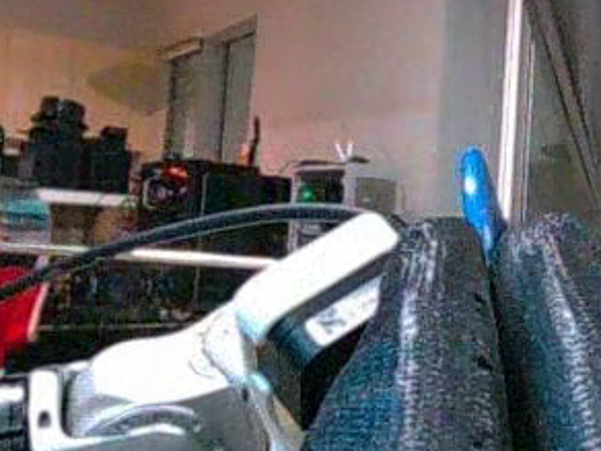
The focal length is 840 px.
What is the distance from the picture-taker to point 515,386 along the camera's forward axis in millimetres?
69

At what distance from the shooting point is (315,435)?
6.3 centimetres

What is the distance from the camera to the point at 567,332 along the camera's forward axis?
0.066 meters

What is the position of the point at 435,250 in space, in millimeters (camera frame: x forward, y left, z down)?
(79, -13, 2)

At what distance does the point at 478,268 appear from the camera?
0.078 m

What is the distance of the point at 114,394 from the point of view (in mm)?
309

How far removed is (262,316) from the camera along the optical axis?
0.690 ft

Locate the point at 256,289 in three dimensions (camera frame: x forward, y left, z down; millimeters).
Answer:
(222, 11, 16)

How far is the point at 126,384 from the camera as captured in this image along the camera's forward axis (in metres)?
0.313

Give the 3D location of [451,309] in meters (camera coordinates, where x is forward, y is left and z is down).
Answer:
(0.070, -0.013, 0.007)

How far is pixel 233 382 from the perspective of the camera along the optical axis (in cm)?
30.8

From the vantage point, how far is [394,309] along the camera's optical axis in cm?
7.1
